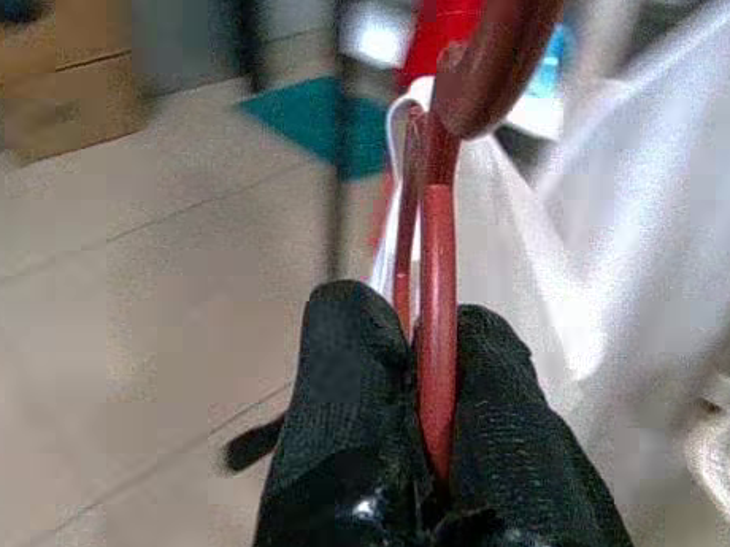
lens-to-spot at pixel (483, 97) distance (inches) = 3
camera depth of the spot at pixel (173, 439) (inches) = 38
the spot at pixel (119, 543) depth estimate (inches) = 34
Euclidean the spot at pixel (446, 506)–the spot at pixel (173, 439) (inches) = 39
deeper of the spot at pixel (446, 506) and the spot at pixel (154, 527) = spot at pixel (154, 527)
direct distance the spot at pixel (483, 357)–the spot at pixel (483, 97) (inches) = 1
depth reading for the spot at pixel (483, 357) (inches) = 3
